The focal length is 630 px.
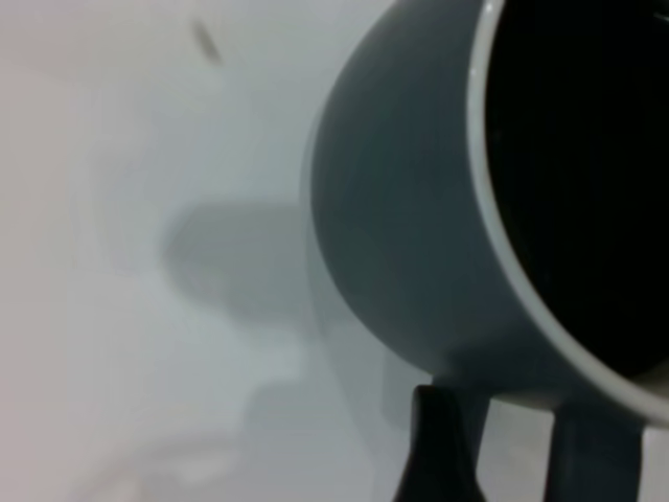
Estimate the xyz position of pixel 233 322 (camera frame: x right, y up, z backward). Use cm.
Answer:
(-2.5, -1.7, -16.5)

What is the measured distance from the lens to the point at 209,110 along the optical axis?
16.3 cm

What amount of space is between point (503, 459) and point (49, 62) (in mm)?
161

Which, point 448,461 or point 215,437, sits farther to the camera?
point 215,437

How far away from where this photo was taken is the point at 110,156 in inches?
6.20

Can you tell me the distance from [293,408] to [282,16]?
0.104 m

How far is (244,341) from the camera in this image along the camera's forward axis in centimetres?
16.6

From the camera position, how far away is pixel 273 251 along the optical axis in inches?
6.60

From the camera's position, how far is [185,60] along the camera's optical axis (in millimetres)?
162

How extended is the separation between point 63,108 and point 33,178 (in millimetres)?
18

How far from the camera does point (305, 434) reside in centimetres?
17.1

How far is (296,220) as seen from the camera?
16.9cm

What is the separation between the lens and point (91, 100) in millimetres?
156

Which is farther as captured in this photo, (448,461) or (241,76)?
(241,76)

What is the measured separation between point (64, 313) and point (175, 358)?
0.094ft

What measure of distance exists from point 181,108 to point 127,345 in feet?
0.202

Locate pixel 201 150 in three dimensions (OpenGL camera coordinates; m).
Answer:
(-0.033, 0.027, -0.163)

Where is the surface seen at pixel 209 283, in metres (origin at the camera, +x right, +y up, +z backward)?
(-0.031, -0.007, -0.163)

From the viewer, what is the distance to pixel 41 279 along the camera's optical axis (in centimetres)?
15.3

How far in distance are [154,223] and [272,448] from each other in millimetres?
66

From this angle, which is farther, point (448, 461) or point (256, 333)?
point (256, 333)
